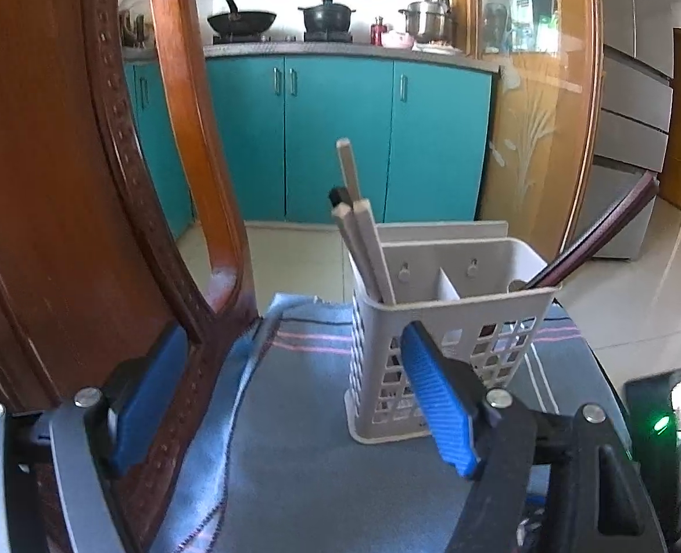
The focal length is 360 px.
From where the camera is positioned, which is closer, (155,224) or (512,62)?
(155,224)

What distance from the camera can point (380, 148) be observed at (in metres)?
1.38

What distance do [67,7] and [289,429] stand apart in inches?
13.54

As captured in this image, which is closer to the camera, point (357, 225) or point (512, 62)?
point (357, 225)

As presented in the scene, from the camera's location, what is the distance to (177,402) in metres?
0.21

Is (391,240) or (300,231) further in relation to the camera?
(300,231)

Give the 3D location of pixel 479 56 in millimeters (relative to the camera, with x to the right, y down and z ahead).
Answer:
(708, -1012, 1381)

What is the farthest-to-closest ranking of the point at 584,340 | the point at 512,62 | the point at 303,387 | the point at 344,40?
the point at 344,40
the point at 512,62
the point at 584,340
the point at 303,387

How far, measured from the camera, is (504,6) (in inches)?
41.10

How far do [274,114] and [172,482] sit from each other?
4.380ft

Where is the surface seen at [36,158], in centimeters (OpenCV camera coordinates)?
(-12.6, -4.6, 10.3)

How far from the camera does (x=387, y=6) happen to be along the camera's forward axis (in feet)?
4.69

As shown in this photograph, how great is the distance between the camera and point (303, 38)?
1.39m

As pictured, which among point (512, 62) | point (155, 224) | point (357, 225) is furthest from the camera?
point (512, 62)

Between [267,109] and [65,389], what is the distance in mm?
1346

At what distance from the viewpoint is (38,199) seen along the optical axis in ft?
0.35

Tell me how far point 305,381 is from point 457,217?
1411 millimetres

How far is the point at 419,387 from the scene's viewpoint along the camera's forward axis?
0.345 ft

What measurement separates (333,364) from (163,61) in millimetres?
321

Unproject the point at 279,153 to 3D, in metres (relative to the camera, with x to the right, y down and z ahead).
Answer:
(-0.238, -0.492, 1.358)

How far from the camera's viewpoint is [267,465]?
0.857 ft

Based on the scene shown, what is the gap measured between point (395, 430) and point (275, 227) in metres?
1.36

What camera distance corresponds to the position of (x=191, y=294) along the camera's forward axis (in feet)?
0.77
